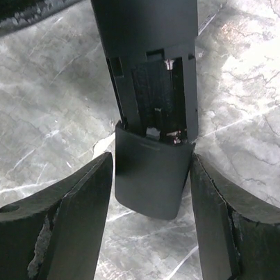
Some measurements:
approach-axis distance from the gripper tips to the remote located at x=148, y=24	1.3 cm
